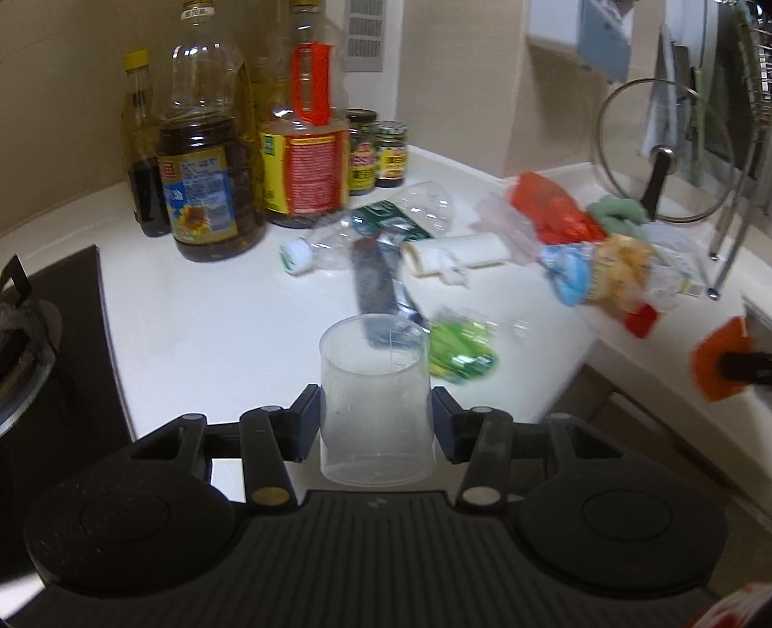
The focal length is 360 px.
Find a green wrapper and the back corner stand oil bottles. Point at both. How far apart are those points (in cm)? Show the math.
Green wrapper: at (461, 352), depth ≈ 24.4 cm
Back corner stand oil bottles: at (208, 193), depth ≈ 31.8 cm
Offset across the image ≈ 26.7 cm
Depth offset = 31.8 - 24.4 = 7.4 cm
Distance = sqrt(offset across the image^2 + depth offset^2) = sqrt(26.7^2 + 7.4^2) = 27.7 cm
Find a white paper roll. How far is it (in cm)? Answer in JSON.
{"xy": [459, 251], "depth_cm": 36.2}
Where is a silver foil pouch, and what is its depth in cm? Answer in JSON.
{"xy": [381, 290], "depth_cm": 29.5}
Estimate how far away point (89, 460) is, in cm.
17.4
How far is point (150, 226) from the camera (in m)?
0.405
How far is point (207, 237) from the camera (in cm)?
34.7
